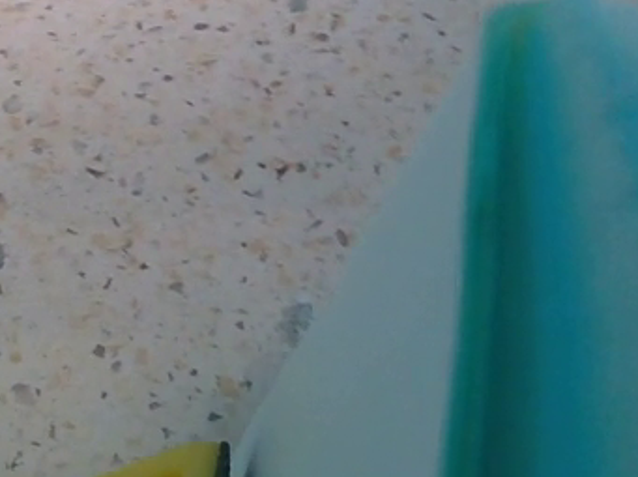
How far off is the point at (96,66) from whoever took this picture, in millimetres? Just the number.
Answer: 155
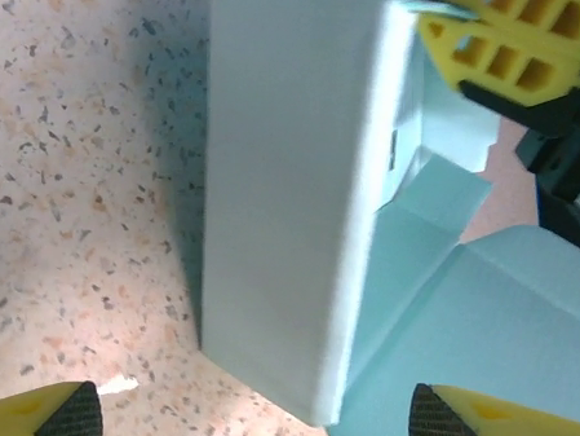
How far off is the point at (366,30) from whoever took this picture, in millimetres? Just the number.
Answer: 90
